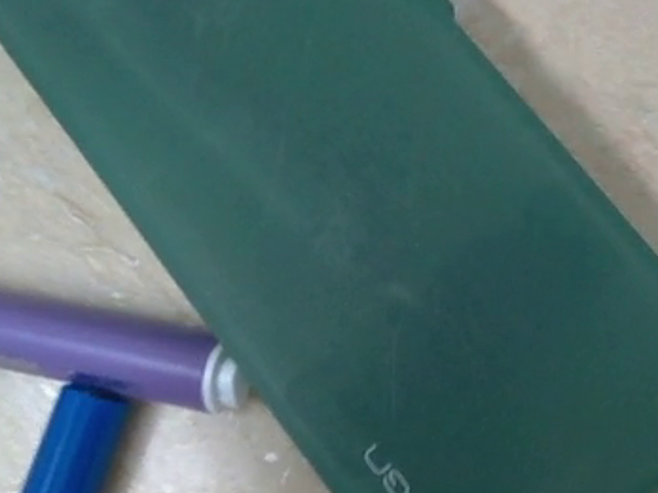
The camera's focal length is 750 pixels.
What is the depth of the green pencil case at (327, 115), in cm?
13.8
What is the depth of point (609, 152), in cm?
15.5
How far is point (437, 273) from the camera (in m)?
0.131
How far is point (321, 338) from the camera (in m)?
0.130
